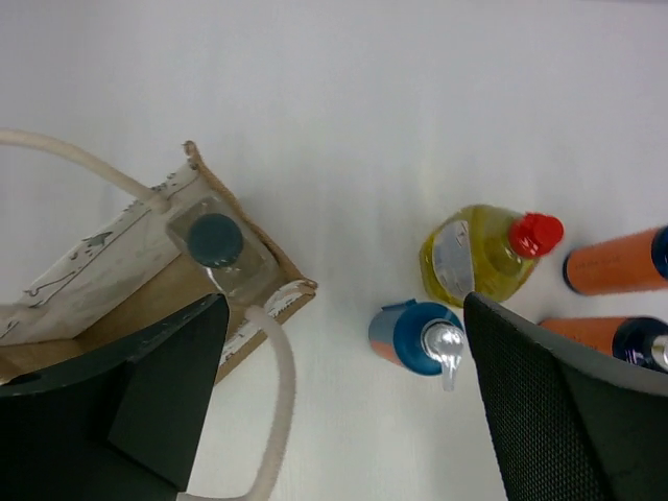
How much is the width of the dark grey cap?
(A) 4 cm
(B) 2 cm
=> A
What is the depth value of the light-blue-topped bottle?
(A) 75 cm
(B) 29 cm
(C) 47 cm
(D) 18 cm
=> B
